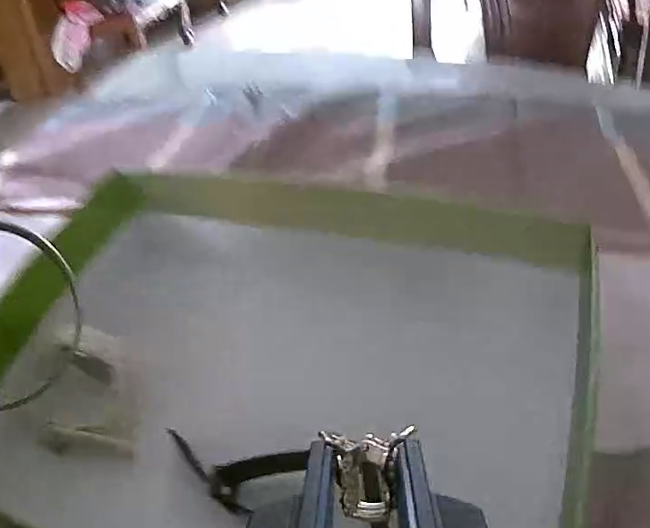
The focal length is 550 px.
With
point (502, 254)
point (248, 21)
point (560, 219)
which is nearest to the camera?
point (560, 219)

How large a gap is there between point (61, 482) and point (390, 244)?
21.0cm

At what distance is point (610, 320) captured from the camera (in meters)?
0.28

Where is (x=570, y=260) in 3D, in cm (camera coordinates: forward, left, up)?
(25.1, -11.9, 0.3)

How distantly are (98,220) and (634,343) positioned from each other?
0.32 metres

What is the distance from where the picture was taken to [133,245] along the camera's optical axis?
0.34 m

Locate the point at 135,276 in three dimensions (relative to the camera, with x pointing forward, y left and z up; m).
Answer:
(0.346, 0.123, -0.007)

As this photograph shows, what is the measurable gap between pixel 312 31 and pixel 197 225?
302.0cm

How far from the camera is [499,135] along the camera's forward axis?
43.5 centimetres

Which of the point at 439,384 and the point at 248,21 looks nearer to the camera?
the point at 439,384

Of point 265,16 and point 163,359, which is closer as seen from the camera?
point 163,359

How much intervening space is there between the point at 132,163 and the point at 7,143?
8.614ft

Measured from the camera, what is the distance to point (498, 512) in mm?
205

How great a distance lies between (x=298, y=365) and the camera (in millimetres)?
281

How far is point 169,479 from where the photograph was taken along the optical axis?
0.780 ft

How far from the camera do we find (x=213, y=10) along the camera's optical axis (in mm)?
3498

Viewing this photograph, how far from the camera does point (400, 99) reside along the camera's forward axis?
50.0cm
